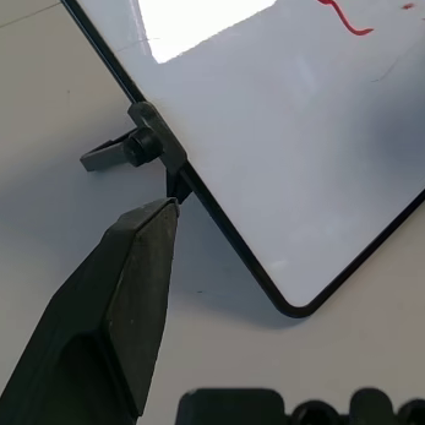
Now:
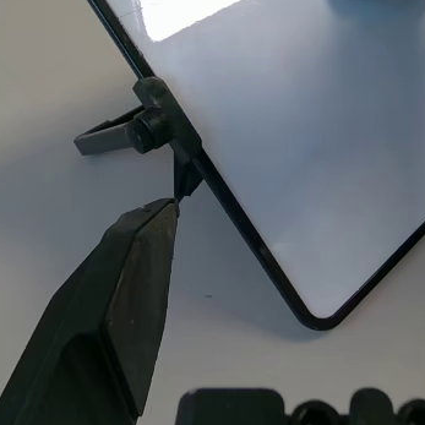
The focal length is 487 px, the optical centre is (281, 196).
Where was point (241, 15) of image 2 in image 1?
[221, 45]
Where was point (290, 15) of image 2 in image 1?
[265, 42]
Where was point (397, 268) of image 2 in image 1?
[369, 264]
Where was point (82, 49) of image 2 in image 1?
[84, 75]
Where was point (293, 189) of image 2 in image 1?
[270, 194]
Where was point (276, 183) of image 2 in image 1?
[254, 189]
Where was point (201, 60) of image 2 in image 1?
[186, 85]
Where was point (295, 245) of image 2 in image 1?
[273, 244]
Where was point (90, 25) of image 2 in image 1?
[91, 52]
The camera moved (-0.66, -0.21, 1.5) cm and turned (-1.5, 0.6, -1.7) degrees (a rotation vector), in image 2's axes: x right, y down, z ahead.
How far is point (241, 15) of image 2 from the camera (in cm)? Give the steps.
Match in image 1: (221, 45)
Lens distortion: small
Without the rotation = (221, 45) rotated by (1.5, -0.6, 1.7) degrees = (220, 29)
Disparity in x = 220 - 241 = -21 px
Pixels from centre = 220 - 281 = -61 px
Depth = (focal length * move right - pixels from centre * move ahead) / disparity = (487 * (-0.66) - (-61) * 1.5) / (-21) = (-321.42 - (-91.5)) / (-21) = -229.92 / (-21) = 10.9 cm
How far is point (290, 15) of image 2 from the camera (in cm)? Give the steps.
Match in image 1: (265, 42)
Lens distortion: small
Without the rotation = (265, 42) rotated by (1.5, -0.6, 1.7) degrees = (265, 27)
Disparity in x = 265 - 290 = -25 px
Pixels from centre = 265 - 281 = -16 px
Depth = (focal length * move right - pixels from centre * move ahead) / disparity = (487 * (-0.66) - (-16) * 1.5) / (-25) = (-321.42 - (-24)) / (-25) = -297.42 / (-25) = 11.9 cm
